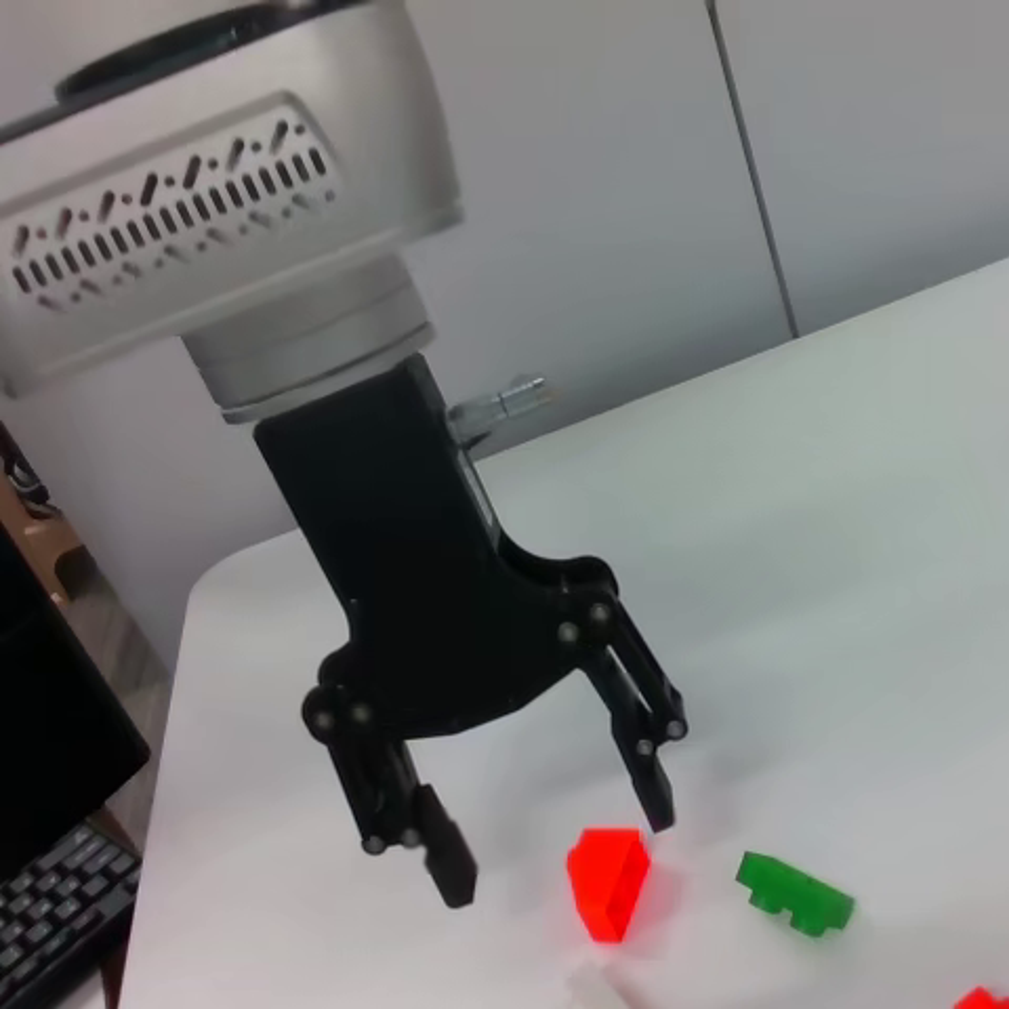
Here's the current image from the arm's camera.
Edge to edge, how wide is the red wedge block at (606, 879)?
Roughly 2.4 centimeters
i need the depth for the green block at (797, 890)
Roughly 37.4 centimeters
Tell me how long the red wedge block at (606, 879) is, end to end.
Roughly 3.5 centimeters
